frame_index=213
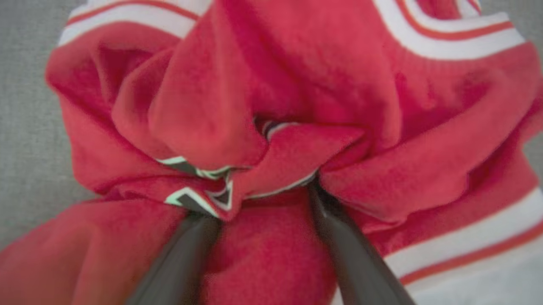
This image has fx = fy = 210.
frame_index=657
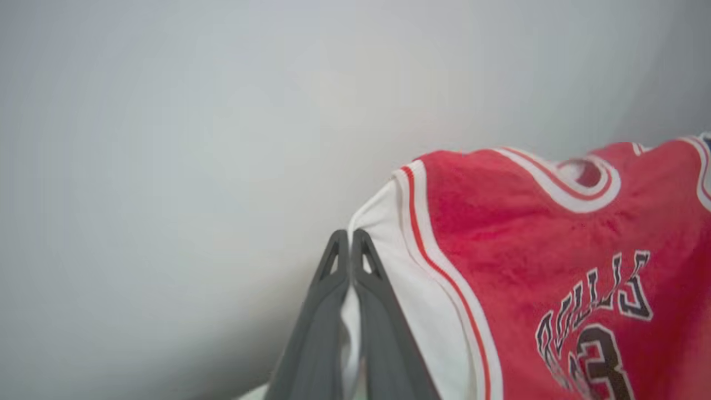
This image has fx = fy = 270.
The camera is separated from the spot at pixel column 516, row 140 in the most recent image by 300 mm.
